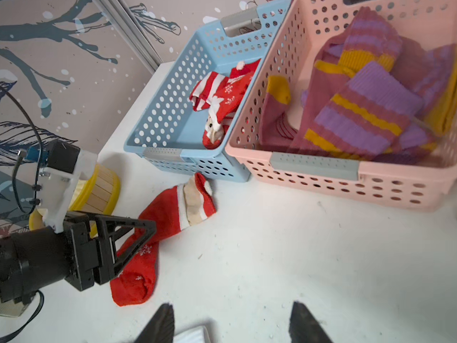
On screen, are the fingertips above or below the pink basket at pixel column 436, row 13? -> The fingertips appear below the pink basket at pixel column 436, row 13 in the picture.
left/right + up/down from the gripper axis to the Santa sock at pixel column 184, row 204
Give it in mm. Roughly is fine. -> The gripper should go 71mm left and 110mm down.
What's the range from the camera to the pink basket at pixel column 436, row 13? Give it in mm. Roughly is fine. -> Its depth is about 317mm.
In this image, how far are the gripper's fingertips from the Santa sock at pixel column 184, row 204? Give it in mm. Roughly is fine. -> 281mm, roughly.
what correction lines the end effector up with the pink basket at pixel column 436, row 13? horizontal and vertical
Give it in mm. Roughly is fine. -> Translate 271mm right and 128mm up.
